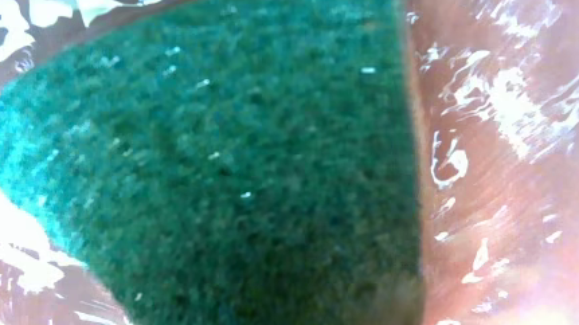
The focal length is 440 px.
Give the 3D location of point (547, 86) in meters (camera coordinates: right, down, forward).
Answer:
(0.040, -0.012, 0.066)

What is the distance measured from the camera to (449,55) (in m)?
0.064

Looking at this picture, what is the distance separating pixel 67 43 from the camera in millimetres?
64

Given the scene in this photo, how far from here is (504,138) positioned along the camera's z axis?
70mm

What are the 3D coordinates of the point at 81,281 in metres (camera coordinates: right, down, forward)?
(-0.038, 0.022, 0.081)

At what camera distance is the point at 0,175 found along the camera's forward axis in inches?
2.81

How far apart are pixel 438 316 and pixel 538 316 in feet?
0.074

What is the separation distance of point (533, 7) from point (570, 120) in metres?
0.020

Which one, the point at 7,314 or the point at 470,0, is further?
the point at 7,314

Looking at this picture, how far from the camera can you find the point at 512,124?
68 mm

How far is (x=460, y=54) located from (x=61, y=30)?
0.187 feet

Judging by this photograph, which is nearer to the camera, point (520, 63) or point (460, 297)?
point (520, 63)

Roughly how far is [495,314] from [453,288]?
0.013 meters

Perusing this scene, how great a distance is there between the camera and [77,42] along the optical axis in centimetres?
6.4

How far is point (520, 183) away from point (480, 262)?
0.018 metres

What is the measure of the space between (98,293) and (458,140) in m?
0.070

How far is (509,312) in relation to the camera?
8.9 cm

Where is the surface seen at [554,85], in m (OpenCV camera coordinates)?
(0.041, -0.012, 0.065)

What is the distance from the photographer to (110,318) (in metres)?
0.085

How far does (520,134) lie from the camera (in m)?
0.069

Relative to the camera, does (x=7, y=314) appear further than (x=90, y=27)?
Yes
